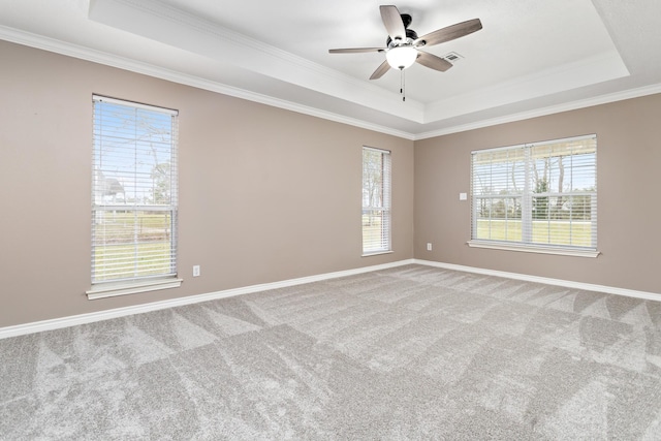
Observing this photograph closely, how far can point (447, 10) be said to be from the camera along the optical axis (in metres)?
2.81

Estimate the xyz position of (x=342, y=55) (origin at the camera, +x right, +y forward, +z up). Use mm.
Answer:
(136, 3646, 1897)

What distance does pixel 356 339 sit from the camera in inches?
102

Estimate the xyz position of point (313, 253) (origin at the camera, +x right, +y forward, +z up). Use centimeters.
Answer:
(-25, 471, -49)

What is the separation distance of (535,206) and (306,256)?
3.53m

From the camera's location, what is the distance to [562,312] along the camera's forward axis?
10.8 feet

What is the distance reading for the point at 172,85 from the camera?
3.46 metres

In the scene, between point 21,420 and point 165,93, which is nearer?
point 21,420

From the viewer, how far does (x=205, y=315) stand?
3176 mm

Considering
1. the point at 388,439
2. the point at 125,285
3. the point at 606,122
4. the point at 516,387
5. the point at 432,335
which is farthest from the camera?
the point at 606,122

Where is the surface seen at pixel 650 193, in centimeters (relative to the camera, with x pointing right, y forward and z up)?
(382, 379, 32)

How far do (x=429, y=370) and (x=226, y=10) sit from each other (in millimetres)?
3342

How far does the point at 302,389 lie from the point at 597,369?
195 centimetres

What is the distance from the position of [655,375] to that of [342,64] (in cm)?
393

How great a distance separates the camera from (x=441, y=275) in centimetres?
509

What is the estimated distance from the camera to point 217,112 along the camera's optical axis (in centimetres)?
376

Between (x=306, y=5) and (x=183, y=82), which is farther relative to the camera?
(x=183, y=82)

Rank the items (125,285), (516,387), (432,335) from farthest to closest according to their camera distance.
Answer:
(125,285), (432,335), (516,387)

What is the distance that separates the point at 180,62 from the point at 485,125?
14.8ft

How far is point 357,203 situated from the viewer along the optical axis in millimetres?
5285

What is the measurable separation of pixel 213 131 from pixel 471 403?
3.57m

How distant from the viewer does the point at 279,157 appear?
431 cm

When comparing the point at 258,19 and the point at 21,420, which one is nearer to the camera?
the point at 21,420
